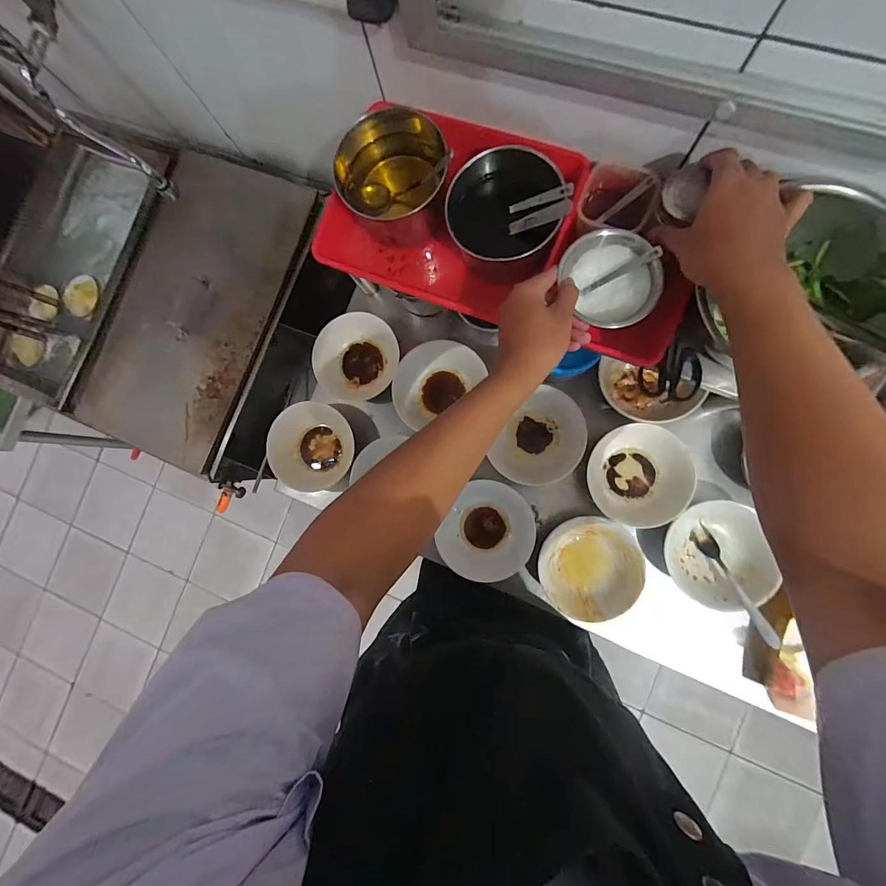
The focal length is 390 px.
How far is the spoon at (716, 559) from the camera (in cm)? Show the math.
Edges: (695, 528), (781, 648)
True span parallel to the image plane ~ 21.8 cm
Span in pixels = sqrt((781 - 695)**2 + (648 - 528)**2) = 148 px
Distance from the camera = focal length * true span / span in pixels = 390 * 21.8 / 148 = 57.4 cm
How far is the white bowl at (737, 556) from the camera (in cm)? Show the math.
Edges: (664, 561), (776, 561)
True span parallel to the image plane ~ 16.9 cm
Span in pixels = 776 - 664 = 112 px
Distance from the camera = focal length * true span / span in pixels = 390 * 16.9 / 112 = 58.8 cm
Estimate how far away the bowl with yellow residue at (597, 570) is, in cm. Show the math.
Edges: (537, 570), (645, 570)
True span parallel to the image plane ~ 17.0 cm
Span in pixels = 645 - 537 = 108 px
Distance from the camera = focal length * true span / span in pixels = 390 * 17.0 / 108 = 61.4 cm
